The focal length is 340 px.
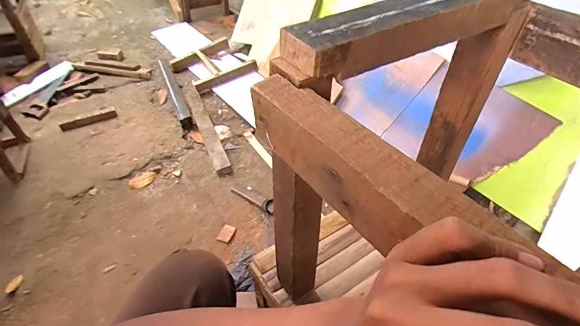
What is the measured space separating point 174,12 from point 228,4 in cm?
40.5

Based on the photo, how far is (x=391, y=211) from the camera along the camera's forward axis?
0.20m

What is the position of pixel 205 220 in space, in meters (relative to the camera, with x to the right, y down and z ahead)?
(-0.282, 0.190, 1.141)

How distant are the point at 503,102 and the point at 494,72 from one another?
2.578 feet

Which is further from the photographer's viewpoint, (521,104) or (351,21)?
(521,104)

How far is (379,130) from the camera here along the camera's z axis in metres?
1.36

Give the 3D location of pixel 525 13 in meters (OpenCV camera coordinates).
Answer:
(0.278, -0.176, 0.403)

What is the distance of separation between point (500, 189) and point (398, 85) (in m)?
0.53

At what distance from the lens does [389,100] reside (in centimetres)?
136.6

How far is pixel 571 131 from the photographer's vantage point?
1016 millimetres

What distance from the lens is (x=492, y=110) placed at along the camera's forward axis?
1132 millimetres

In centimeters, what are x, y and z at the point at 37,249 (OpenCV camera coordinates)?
(-78.7, 26.9, 106.7)

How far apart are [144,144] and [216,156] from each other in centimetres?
32.2

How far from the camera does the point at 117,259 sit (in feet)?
3.39

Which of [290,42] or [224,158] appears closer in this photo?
[290,42]

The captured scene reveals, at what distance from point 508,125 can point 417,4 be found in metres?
0.98

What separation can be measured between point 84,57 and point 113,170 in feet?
3.22

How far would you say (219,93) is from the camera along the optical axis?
173.8cm

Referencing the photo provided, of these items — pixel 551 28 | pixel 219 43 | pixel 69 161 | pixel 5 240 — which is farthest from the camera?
pixel 219 43

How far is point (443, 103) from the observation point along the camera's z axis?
51.1 cm

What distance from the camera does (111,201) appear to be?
121.1 cm

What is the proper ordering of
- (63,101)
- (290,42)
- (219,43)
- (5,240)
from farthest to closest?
(219,43) > (63,101) > (5,240) > (290,42)

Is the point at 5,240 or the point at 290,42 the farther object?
the point at 5,240
